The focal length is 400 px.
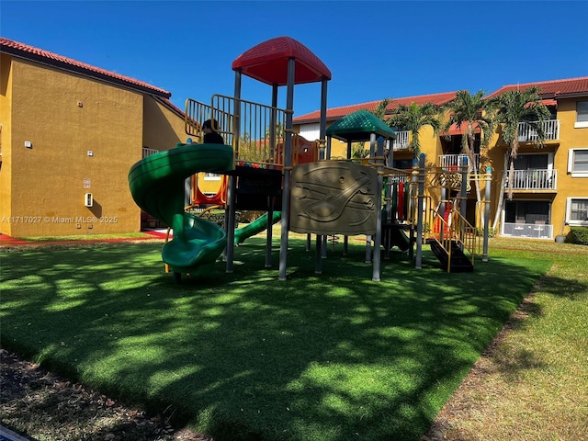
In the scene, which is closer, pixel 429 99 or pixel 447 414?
pixel 447 414

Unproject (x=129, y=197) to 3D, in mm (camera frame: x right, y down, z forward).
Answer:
(-8268, -1128, 19938)

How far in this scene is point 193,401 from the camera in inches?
121

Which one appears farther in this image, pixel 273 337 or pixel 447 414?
pixel 273 337

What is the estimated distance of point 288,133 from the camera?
26.6ft

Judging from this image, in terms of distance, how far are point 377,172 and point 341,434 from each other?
5961 millimetres

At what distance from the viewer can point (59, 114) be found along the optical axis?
17062mm

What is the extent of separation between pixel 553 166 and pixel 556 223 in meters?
3.42

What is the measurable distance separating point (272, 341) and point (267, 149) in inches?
201

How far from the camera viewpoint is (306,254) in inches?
496

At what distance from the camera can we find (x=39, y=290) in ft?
22.0

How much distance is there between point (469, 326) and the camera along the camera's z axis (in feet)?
17.3

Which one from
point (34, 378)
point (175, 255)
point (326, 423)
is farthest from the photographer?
point (175, 255)

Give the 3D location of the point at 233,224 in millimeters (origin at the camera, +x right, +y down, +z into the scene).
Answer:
(-1387, 95, 9164)

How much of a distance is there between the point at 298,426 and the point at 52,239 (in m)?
16.0

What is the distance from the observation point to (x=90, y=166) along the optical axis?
18.3 m

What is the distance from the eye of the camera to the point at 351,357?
4.05 m

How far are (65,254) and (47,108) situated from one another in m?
8.67

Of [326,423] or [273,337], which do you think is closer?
[326,423]

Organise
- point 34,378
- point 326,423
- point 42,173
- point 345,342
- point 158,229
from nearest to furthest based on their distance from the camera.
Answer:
point 326,423, point 34,378, point 345,342, point 42,173, point 158,229

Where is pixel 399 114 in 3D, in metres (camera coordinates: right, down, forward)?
(6.83, -6.89, 25.83)

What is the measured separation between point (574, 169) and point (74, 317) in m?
26.6

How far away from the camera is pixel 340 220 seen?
303 inches
